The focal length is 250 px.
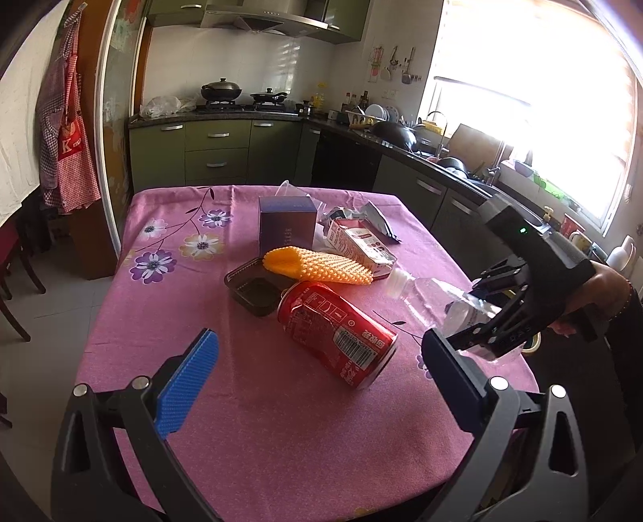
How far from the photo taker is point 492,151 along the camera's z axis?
97.2 centimetres

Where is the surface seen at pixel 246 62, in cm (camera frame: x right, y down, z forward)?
(-60.9, -166.8, 148.7)

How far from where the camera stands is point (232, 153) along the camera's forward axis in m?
1.52

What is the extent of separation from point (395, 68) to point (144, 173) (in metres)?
1.96

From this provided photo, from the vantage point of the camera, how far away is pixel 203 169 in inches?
58.43

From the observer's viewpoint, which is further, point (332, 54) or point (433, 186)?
point (332, 54)

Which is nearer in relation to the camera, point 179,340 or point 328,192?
point 179,340

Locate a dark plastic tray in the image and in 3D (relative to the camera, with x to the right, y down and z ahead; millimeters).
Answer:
[251,287], at (-84, 31, 299)

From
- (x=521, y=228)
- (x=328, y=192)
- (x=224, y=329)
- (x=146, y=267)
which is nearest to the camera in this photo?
(x=521, y=228)

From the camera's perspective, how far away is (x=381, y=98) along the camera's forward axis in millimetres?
1585

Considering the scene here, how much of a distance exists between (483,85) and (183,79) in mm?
2151

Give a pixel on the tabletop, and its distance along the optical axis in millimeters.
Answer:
(169, 321), 232 millimeters

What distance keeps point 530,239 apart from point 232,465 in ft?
0.96

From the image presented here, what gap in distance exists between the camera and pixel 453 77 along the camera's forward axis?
1116mm

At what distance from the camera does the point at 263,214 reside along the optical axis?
0.993 ft

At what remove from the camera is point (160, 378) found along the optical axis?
0.219ft

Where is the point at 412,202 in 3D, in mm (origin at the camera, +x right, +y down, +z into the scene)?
(404, -263, 1001)

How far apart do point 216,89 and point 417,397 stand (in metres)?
1.94

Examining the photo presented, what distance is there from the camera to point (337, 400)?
20.5 cm
